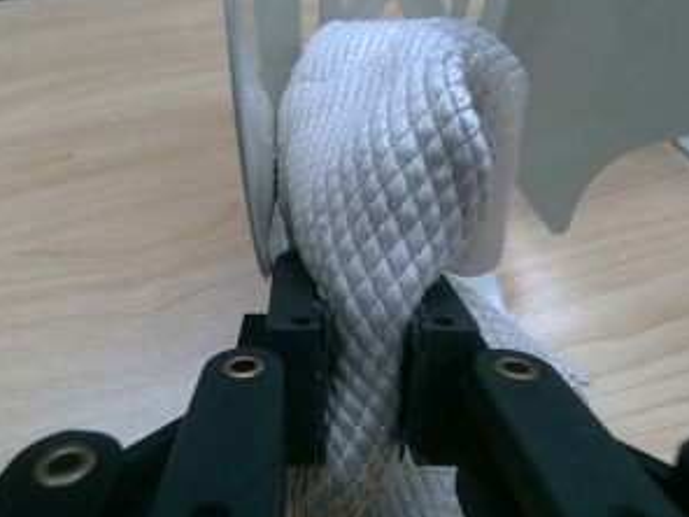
**Question:** Please tell me whether the spot at pixel (10, 455) or the spot at pixel (185, 15) is farther from the camera.
**Answer:** the spot at pixel (185, 15)

**Question:** Ranking the spot at pixel (385, 173) and the spot at pixel (164, 497) by distance from the camera, which comes out farther?
**Answer:** the spot at pixel (385, 173)

**Question:** Please tell me whether the spot at pixel (208, 87) or the spot at pixel (308, 436) is farther from the camera.
**Answer:** the spot at pixel (208, 87)

**Question:** Depth to the spot at pixel (143, 108), please. A rough figure will do. Don't use digits.
**Answer:** two hundred seventy-one millimetres

